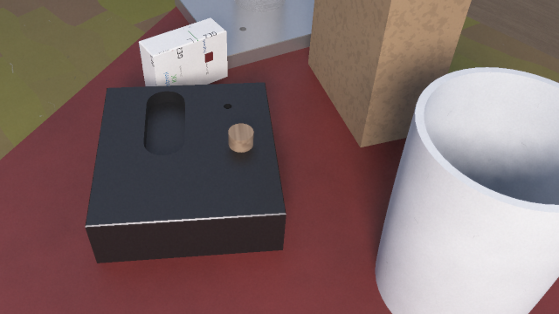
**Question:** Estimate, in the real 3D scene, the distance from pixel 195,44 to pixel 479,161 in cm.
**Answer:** 19.8 cm

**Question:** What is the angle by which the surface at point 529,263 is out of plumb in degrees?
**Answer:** 1°

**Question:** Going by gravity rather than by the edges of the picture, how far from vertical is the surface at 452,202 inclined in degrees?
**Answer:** 0°

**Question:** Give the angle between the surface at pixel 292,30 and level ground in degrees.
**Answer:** 0°

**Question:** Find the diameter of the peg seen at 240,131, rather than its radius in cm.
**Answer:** 1.4 cm

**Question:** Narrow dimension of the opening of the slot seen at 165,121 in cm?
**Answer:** 2.3 cm

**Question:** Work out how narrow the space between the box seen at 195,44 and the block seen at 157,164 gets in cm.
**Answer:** 2.0 cm

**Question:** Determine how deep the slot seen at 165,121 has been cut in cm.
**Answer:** 0.9 cm

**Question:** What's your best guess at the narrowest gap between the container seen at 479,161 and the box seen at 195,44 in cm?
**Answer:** 17.2 cm

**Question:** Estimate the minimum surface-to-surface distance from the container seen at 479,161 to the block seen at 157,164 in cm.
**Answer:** 4.9 cm

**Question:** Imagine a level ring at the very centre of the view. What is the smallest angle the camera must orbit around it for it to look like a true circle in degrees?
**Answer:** 45°

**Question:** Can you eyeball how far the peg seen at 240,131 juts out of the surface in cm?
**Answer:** 0.9 cm

